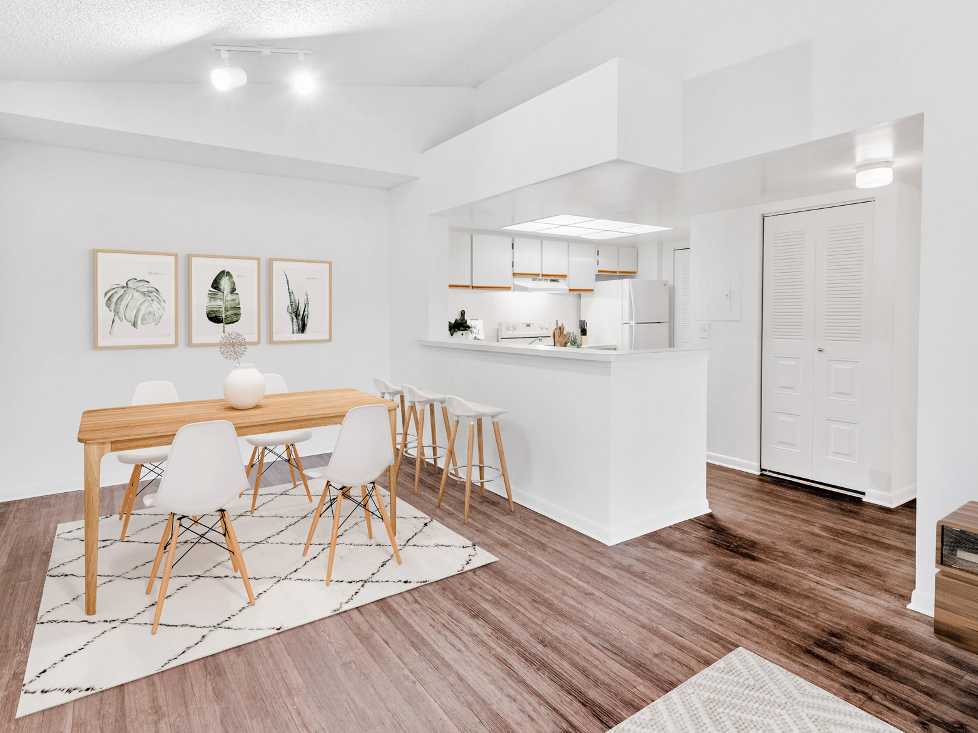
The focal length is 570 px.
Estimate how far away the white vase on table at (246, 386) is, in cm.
321.5
